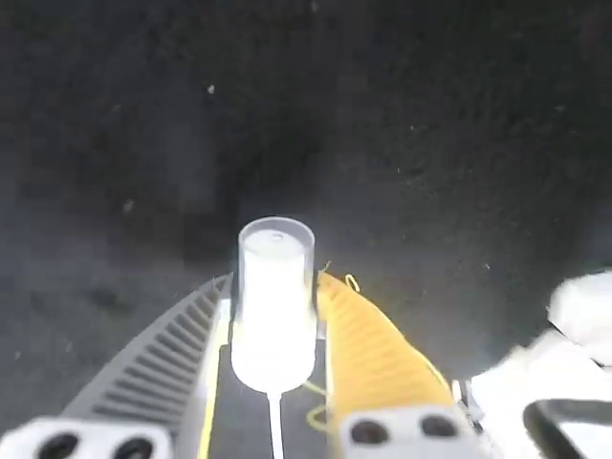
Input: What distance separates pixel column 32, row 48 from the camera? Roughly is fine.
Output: approximately 86 mm
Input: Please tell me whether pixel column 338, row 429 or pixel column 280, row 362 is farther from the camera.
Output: pixel column 280, row 362
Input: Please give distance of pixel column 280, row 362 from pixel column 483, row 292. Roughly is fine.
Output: approximately 101 mm
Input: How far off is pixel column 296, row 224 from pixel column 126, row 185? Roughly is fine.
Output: approximately 45 mm
